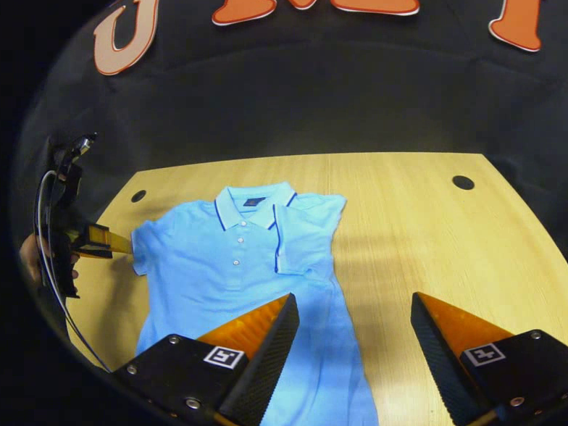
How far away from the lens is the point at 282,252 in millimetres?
322

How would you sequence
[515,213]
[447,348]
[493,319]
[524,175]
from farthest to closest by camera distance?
[524,175] > [515,213] > [493,319] > [447,348]

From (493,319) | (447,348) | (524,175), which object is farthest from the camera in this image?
(524,175)

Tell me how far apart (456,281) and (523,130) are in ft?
1.639

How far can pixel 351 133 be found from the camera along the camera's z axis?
18.58 inches

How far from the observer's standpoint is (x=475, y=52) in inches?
8.36

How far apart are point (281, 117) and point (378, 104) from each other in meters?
0.206

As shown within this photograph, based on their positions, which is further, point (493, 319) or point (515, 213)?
point (515, 213)

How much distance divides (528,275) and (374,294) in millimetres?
247

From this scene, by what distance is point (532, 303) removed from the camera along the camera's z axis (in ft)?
0.494

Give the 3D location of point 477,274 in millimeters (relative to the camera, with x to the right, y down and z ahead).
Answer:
(255, 104, 225)

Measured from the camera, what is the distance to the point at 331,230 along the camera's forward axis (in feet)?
1.133

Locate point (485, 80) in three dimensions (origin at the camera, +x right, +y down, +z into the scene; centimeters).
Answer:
(37.6, -30.6, 25.4)

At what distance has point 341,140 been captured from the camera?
1.620 ft

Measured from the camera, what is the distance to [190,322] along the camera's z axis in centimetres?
26.7

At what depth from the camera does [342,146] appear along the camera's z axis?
513 mm

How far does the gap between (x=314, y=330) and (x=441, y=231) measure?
0.832 feet

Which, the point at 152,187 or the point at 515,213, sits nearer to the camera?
the point at 515,213

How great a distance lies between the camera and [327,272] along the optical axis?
0.286 meters

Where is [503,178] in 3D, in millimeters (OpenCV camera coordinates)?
(488, -86, 347)

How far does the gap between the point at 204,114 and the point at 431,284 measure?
565 millimetres

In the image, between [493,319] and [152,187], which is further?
[152,187]

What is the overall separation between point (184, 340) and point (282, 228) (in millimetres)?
286
